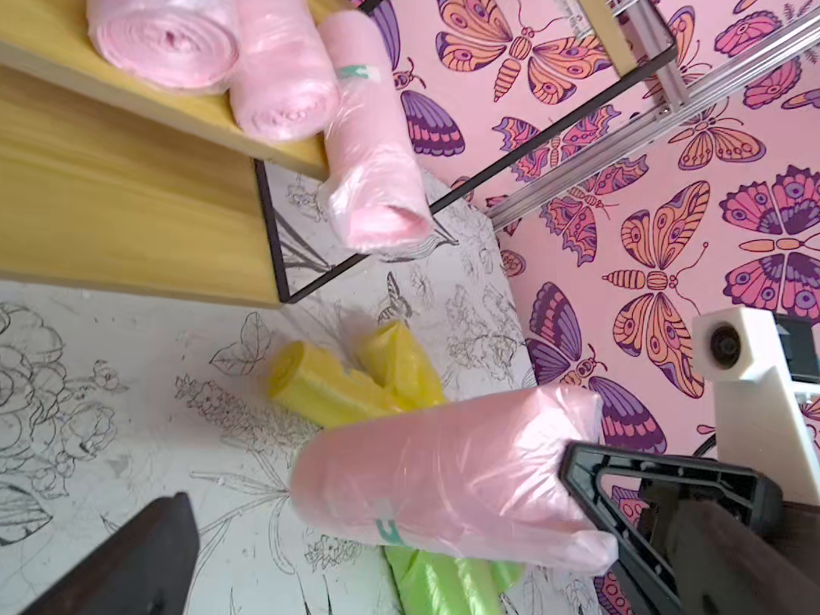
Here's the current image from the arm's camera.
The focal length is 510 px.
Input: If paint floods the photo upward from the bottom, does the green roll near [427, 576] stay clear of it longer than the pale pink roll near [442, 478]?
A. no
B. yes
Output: A
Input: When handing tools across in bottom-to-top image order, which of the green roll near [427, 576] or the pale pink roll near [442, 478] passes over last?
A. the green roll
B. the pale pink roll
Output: B
